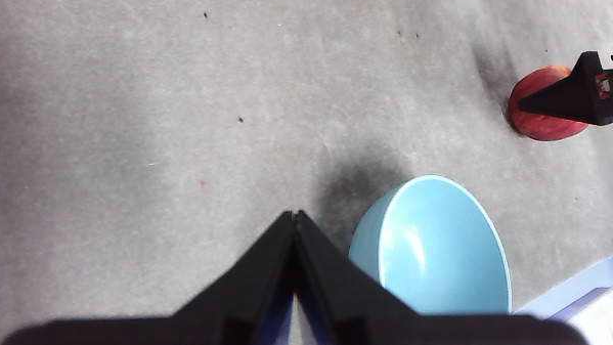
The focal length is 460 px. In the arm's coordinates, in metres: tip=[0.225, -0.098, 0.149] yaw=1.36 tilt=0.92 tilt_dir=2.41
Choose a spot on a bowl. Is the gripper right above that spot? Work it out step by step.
Bowl: pixel (434, 249)
Spot straight below the gripper: (141, 285)
Error right in the picture ≈ 0.211 m
Error up in the picture ≈ 0.035 m
Picture right, in the arm's axes = (cos(yaw), sin(yaw)) = (cos(1.36), sin(1.36)) = (0.209, 0.978)
Picture up, in the arm's axes = (-sin(yaw), cos(yaw)) = (-0.978, 0.209)
Move = error right · picture right + error up · picture up = 0.211 · (0.209, 0.978) + 0.035 · (-0.978, 0.209) = (0.010, 0.214) m
New position = tip + move = (0.225, -0.098) + (0.010, 0.214) = (0.235, 0.116) m
Distance to move = √(0.010² + 0.214²) = 0.214 m
Lined up (within 0.02 m)? 0.214 ≥ 0.02, so no
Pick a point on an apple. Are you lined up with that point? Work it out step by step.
Apple: pixel (544, 127)
Spot straight below the gripper: (141, 285)
Error right in the picture ≈ 0.366 m
Error up in the picture ≈ 0.163 m
Picture right, in the arm's axes = (cos(yaw), sin(yaw)) = (cos(1.36), sin(1.36)) = (0.209, 0.978)
Picture up, in the arm's axes = (-sin(yaw), cos(yaw)) = (-0.978, 0.209)
Move = error right · picture right + error up · picture up = 0.366 · (0.209, 0.978) + 0.163 · (-0.978, 0.209) = (-0.083, 0.392) m
New position = tip + move = (0.225, -0.098) + (-0.083, 0.392) = (0.142, 0.294) m
Distance to move = √((-0.083)² + 0.392²) = 0.401 m
Lined up (within 0.02 m)? 0.401 ≥ 0.02, so no
